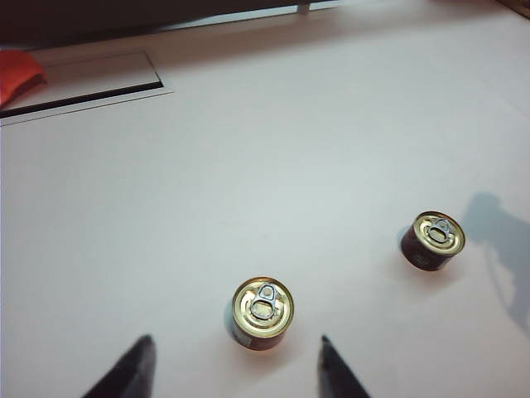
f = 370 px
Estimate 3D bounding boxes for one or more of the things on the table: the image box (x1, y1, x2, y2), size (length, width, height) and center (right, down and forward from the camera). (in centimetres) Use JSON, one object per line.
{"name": "small tin can", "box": [231, 277, 294, 351], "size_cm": [5.2, 5.1, 4.6], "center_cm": [-0.4, 10.5, 33.7]}
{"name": "small tin can", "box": [401, 211, 465, 271], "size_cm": [5.6, 5.2, 3.8], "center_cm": [18.2, 4.9, 41.2]}

